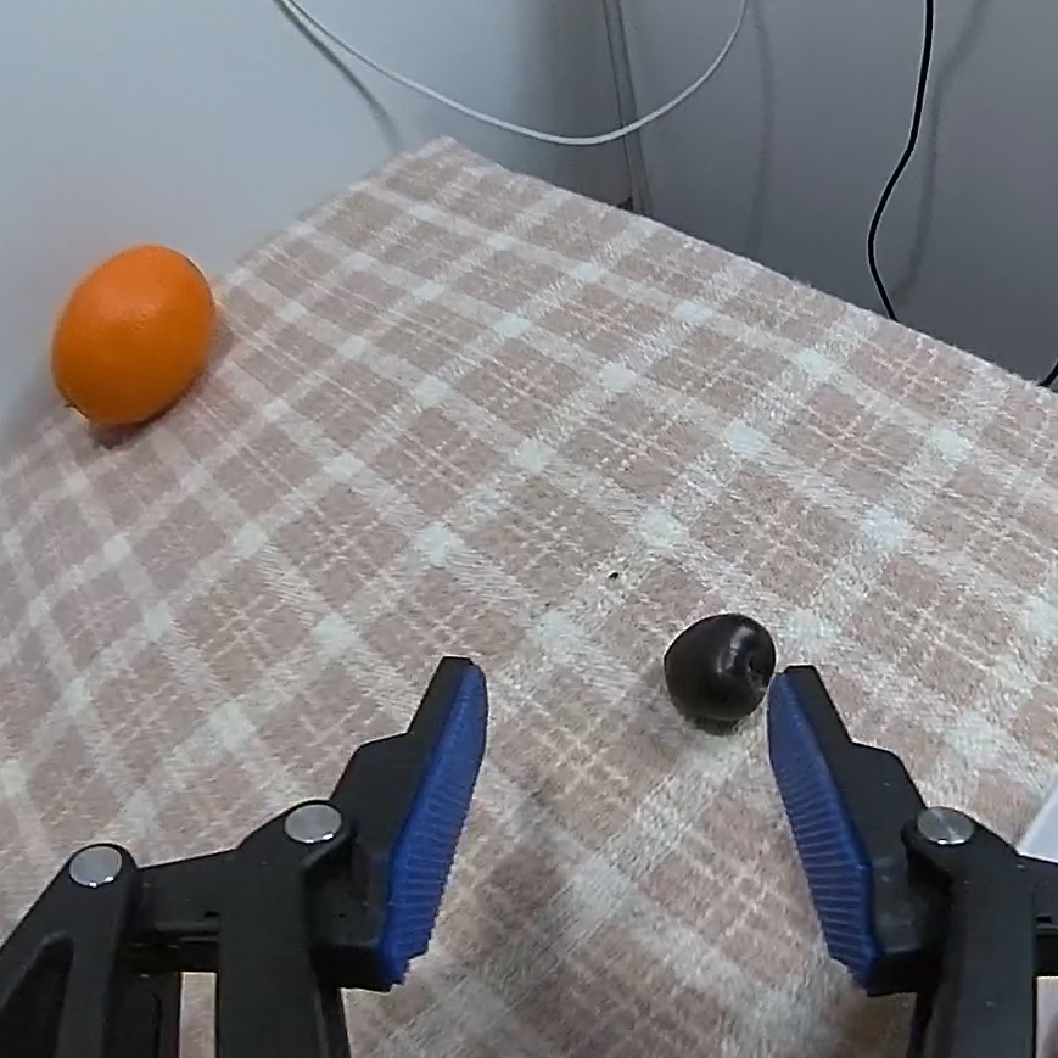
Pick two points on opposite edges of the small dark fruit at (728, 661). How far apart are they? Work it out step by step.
Real span ≈ 2.6 cm
Opposite edges: (677, 708), (765, 629)
Span in pixels = √((765 − 677)² + (708 − 629)²) = 118 px
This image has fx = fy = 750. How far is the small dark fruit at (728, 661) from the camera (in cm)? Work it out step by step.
Distance from the camera = focal length × real span / span in pixels = 750 × 2.6 / 118 = 16.5 cm
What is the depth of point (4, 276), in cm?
23.2
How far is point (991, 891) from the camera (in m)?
0.062
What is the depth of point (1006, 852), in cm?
6.9
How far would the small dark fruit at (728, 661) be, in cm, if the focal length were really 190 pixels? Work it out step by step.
Distance from the camera = focal length × real span / span in pixels = 190 × 2.6 / 118 = 4.2 cm
